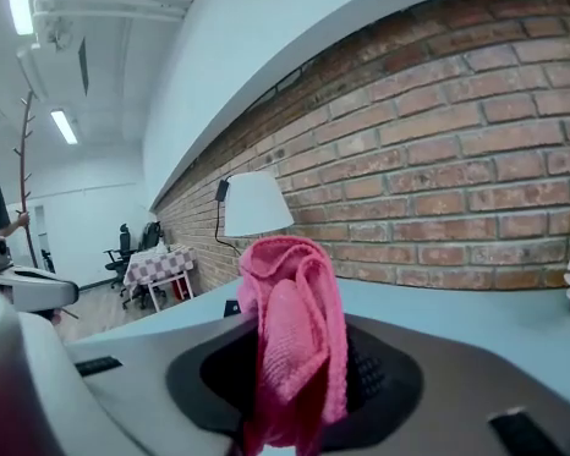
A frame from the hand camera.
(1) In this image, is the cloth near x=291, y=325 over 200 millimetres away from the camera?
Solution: No.
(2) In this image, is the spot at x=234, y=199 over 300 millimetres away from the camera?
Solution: Yes.
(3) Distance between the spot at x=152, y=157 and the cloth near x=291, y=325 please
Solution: 2940 millimetres.
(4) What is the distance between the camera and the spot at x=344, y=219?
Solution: 505 millimetres.
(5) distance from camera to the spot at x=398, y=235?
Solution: 402 millimetres.
